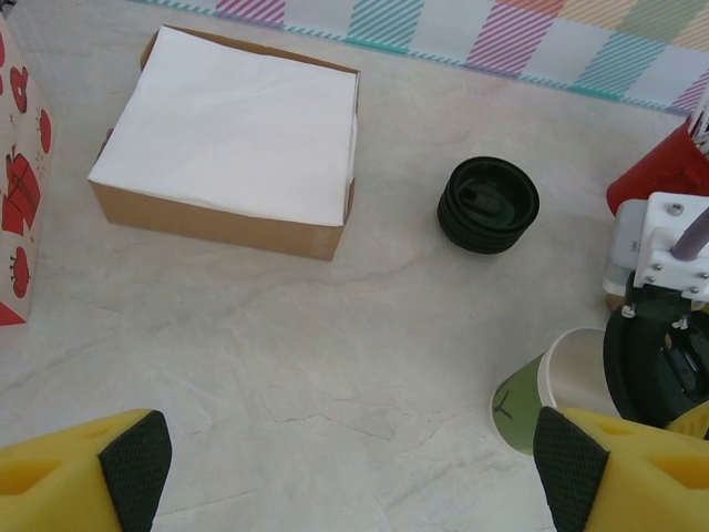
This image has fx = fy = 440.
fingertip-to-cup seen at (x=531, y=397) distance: 250mm
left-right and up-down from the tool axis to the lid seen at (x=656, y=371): right 178mm; down 91mm
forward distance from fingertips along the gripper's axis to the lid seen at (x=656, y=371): 129mm
